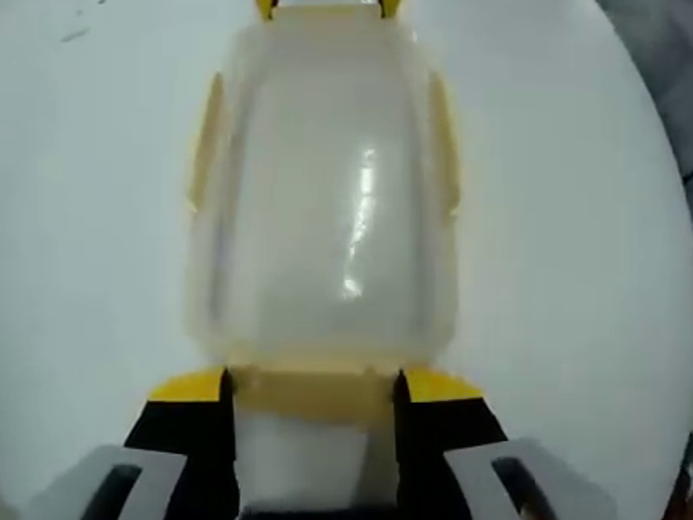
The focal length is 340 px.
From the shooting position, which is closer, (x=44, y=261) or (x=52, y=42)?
(x=44, y=261)

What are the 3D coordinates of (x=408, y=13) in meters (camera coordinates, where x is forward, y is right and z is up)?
(0.209, 0.053, 0.184)

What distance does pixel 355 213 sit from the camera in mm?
166

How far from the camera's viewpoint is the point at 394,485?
0.14 m

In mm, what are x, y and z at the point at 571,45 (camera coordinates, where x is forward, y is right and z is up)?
(211, 208, 176)

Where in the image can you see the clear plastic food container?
[327,193]

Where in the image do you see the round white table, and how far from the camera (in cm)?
[29,226], 16.4 cm

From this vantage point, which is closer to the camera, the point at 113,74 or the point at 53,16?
the point at 113,74

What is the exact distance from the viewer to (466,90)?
19.1 centimetres

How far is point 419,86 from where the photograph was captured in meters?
0.19

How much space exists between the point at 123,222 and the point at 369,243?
0.14 m

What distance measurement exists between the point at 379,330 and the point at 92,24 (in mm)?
384

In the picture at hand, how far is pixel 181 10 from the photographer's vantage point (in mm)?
211

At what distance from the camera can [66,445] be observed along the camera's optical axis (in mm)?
133

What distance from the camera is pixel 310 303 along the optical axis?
15.4 centimetres

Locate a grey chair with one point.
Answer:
[690, 16]

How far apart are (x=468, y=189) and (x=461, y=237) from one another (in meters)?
0.03

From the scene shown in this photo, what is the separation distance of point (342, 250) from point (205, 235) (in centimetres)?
7.0

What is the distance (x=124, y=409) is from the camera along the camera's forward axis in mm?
143
